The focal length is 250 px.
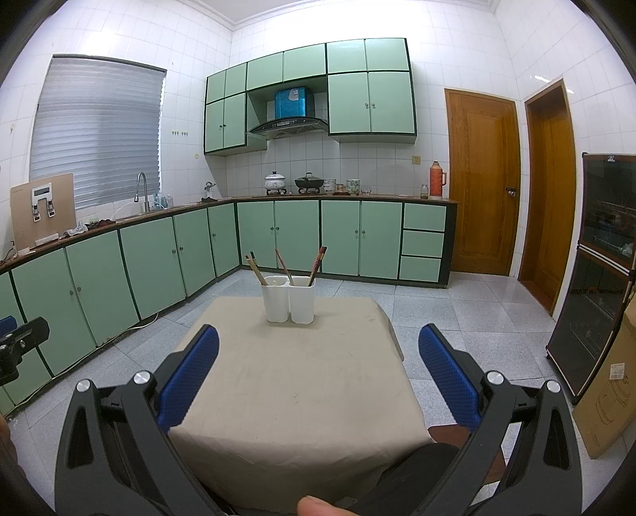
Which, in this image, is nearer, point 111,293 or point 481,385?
point 481,385

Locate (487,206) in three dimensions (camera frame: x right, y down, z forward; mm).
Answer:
(1793, -575, 2118)

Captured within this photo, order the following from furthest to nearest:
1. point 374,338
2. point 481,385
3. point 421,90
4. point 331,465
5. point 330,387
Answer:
1. point 421,90
2. point 374,338
3. point 330,387
4. point 331,465
5. point 481,385

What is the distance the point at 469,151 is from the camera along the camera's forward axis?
2008mm

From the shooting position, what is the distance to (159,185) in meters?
2.001

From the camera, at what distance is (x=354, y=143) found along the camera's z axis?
2.388 m

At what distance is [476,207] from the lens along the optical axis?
216.1 centimetres

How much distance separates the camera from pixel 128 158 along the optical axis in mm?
1582

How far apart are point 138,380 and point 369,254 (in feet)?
7.072

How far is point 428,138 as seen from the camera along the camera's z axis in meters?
2.123

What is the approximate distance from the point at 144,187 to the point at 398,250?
2365mm

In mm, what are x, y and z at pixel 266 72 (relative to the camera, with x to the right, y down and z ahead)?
(-556, -1987, 1972)

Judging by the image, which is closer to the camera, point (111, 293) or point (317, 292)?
point (111, 293)

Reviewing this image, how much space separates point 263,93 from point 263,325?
8.496 feet

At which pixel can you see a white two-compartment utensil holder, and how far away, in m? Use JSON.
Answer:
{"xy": [294, 298], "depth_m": 0.678}

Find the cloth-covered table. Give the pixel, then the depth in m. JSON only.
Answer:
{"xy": [302, 389], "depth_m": 0.452}

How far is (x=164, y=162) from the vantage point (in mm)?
1996

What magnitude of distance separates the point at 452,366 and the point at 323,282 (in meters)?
2.219

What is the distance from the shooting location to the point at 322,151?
251.9 centimetres
